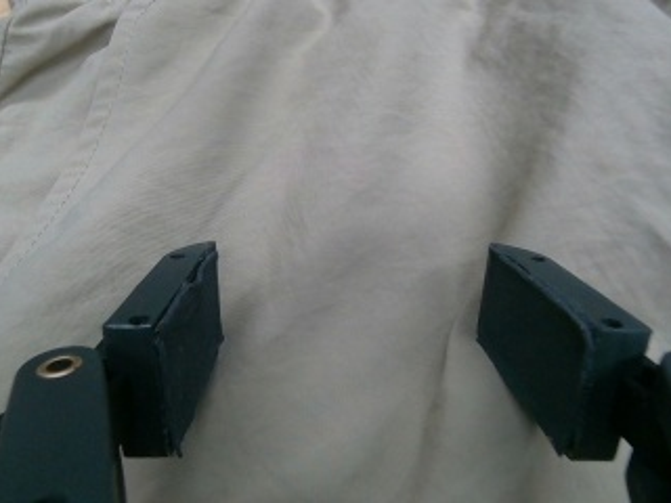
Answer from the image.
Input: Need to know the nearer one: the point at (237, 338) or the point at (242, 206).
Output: The point at (237, 338).
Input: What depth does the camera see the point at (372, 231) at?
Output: About 127 mm.
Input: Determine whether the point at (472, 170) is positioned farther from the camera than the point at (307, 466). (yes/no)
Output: Yes.
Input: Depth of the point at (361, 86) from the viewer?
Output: About 153 mm.
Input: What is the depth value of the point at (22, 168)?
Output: About 131 mm.
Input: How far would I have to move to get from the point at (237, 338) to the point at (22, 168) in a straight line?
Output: About 92 mm.
